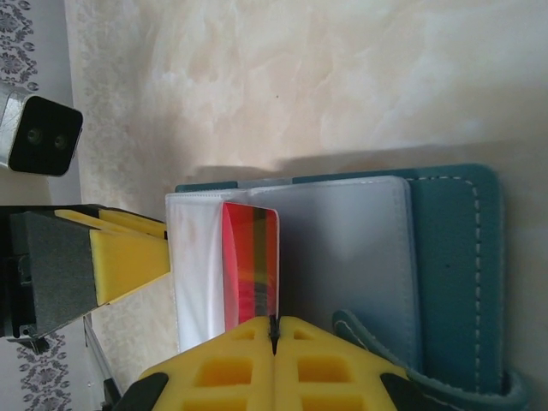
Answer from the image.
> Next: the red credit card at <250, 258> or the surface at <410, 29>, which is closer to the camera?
The surface at <410, 29>
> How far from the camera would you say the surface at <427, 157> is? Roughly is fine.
8 cm
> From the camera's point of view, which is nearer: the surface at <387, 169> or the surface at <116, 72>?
The surface at <387, 169>
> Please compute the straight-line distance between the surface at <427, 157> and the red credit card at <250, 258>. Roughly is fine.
6 cm
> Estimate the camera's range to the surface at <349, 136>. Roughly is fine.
10 cm
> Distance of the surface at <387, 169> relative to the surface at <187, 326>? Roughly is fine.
12 cm
